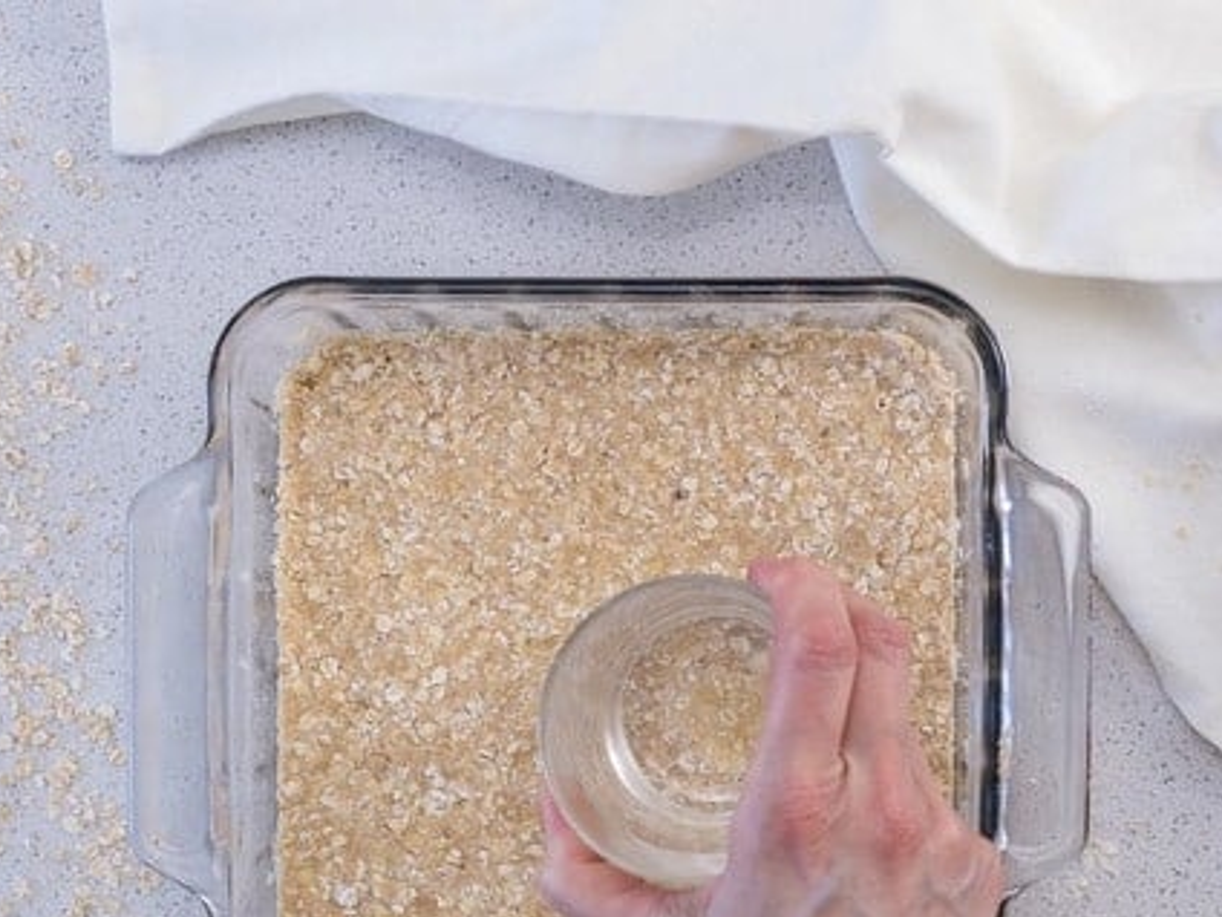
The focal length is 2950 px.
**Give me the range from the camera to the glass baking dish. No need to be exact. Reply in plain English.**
As far as I can tell, the glass baking dish is 828 mm from the camera.

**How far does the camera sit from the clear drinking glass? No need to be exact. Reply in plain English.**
As far as I can tell, the clear drinking glass is 807 mm from the camera.

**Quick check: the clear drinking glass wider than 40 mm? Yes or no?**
Yes

